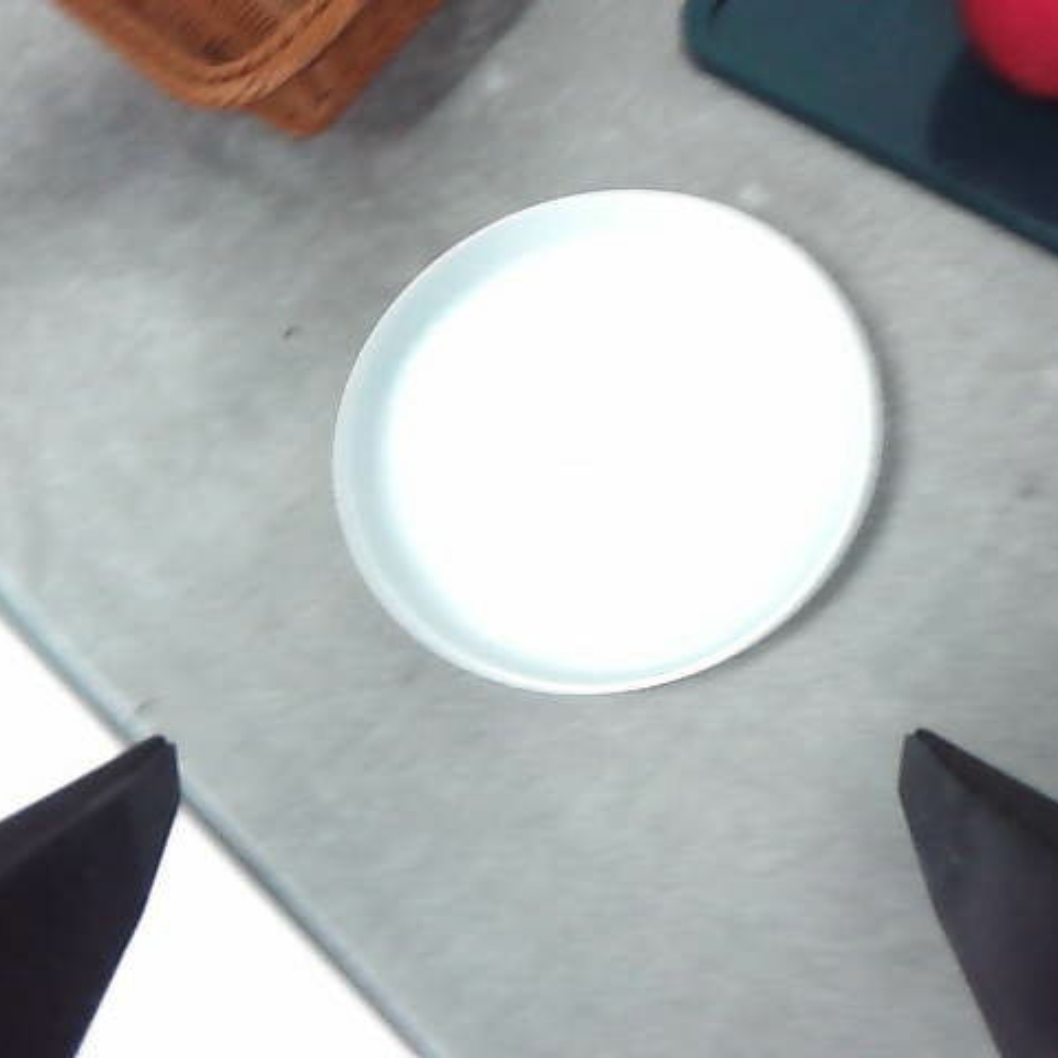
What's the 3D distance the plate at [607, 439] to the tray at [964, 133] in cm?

16.8 centimetres or so.

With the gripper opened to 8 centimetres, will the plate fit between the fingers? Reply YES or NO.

NO

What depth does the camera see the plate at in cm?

About 35.3 centimetres.

